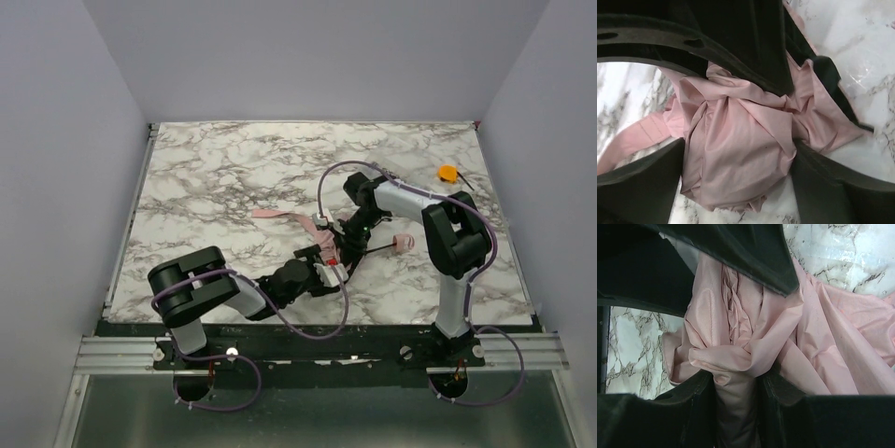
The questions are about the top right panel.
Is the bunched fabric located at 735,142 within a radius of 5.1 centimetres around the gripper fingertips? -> yes
